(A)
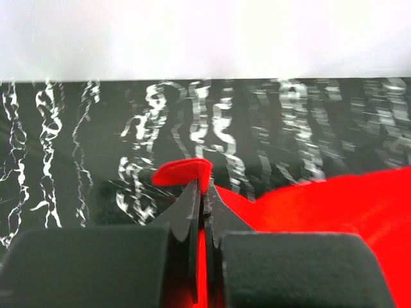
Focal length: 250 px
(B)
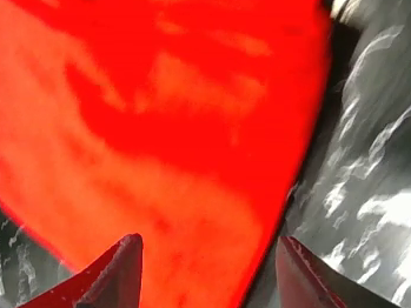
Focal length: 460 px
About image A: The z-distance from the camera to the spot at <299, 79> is four hundred fifty millimetres.
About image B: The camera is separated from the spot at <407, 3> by one hundred fifty-seven millimetres.
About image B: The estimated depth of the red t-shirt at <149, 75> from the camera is two hundred thirteen millimetres.
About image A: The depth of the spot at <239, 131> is four hundred seven millimetres.
